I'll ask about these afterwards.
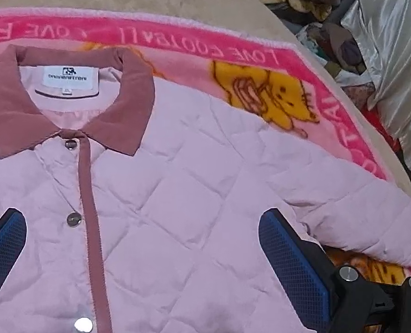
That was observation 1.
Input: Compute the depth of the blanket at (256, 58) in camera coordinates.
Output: 22.7 in
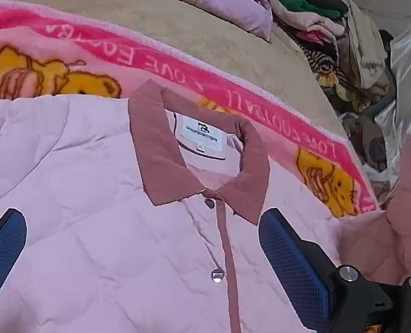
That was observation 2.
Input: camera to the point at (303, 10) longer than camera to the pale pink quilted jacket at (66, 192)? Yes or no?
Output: yes
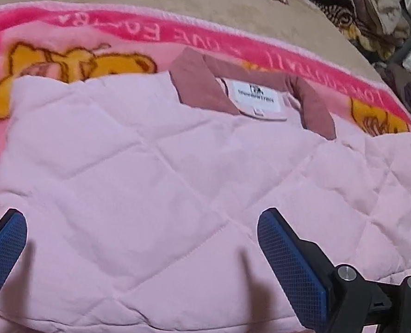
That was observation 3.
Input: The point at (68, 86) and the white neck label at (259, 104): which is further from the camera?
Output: the white neck label at (259, 104)
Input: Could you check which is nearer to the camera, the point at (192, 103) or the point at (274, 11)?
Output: the point at (192, 103)
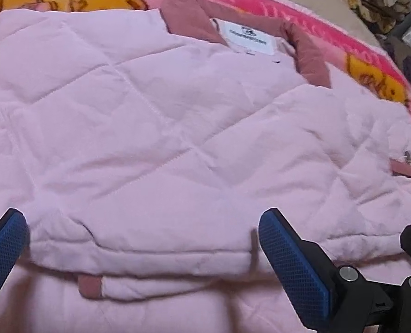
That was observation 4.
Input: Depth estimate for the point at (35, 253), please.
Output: 4.3 in
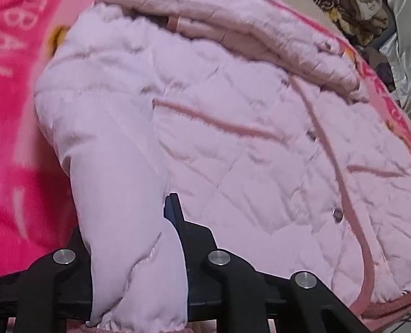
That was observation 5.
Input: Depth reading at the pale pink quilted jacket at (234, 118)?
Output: 10.3 in
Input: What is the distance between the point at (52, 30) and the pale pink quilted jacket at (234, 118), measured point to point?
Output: 8.9 in
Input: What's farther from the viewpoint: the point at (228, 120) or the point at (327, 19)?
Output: the point at (327, 19)
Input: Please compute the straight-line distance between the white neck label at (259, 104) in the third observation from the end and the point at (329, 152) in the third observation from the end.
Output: 5.5 in
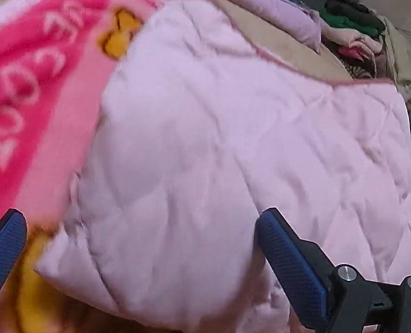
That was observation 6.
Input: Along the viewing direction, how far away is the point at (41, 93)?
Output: 8.2 in
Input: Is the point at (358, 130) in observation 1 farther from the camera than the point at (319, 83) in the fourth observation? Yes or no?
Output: yes
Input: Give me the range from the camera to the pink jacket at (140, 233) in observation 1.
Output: 9.9 in
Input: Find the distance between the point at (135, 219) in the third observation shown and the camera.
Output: 6.0 in
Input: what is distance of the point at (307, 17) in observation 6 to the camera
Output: 44.8 in
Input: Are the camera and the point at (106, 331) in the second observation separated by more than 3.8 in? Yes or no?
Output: yes
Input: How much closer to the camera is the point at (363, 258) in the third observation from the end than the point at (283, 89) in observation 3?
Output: 8.1 in
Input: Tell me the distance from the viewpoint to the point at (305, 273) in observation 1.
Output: 3.2 in
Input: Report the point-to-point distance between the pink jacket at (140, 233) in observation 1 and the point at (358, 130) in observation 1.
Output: 20.1 in
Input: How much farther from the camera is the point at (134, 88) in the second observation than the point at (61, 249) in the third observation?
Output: 11.8 in
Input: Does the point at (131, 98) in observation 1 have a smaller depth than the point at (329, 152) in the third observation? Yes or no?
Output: no
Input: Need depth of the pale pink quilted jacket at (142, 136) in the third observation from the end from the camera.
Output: 5.6 in
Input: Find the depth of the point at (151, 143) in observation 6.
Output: 4.8 in
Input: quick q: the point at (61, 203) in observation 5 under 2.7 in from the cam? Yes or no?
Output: no
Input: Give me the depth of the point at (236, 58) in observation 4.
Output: 8.3 in
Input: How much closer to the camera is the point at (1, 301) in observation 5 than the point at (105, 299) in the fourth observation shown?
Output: 2.9 in
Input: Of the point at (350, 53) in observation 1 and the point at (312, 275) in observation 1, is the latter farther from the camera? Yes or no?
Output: no
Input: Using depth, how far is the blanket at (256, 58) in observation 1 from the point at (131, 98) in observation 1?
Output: 13.6 in
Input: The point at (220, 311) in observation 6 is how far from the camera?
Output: 4.7 in
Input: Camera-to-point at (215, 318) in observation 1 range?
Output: 8.7 in
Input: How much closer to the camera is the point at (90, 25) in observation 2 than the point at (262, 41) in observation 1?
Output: 7.7 in
